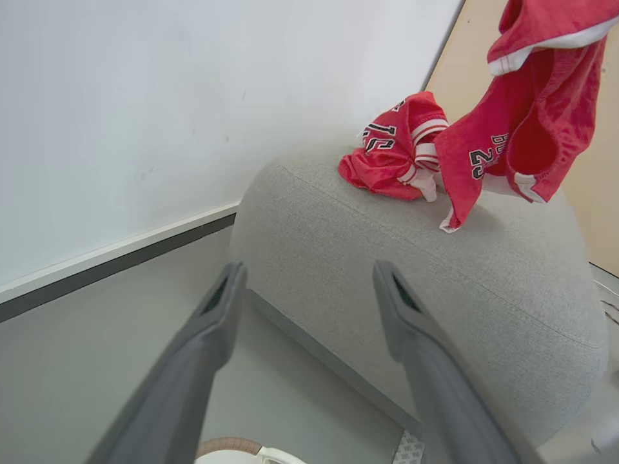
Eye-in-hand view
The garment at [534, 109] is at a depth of 33.9 cm.
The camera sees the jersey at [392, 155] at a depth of 43.6 cm.
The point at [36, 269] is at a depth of 48.4 cm.
